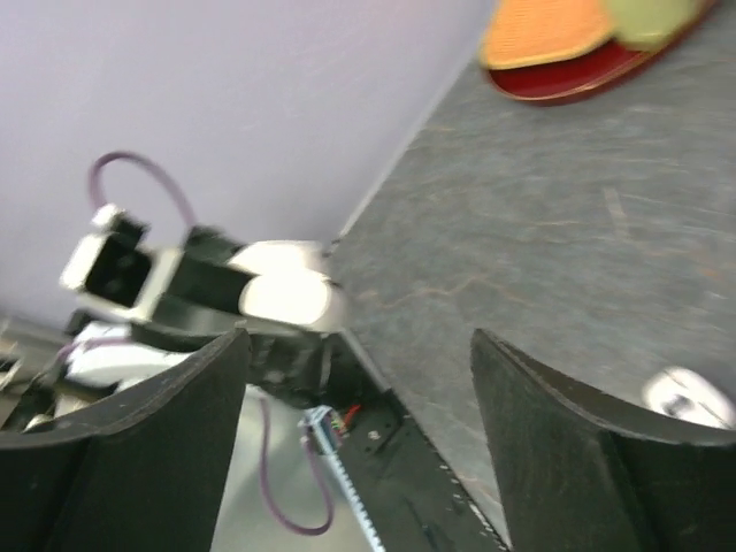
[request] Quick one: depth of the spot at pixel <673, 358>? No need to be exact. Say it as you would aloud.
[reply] Fifteen inches
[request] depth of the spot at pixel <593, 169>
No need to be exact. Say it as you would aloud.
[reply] Nineteen inches
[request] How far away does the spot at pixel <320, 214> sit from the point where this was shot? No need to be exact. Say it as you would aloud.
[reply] Thirty-two inches
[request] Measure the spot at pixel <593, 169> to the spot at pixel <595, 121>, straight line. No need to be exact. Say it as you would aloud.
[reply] Three inches
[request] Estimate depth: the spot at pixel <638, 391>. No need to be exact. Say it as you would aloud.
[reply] Fifteen inches
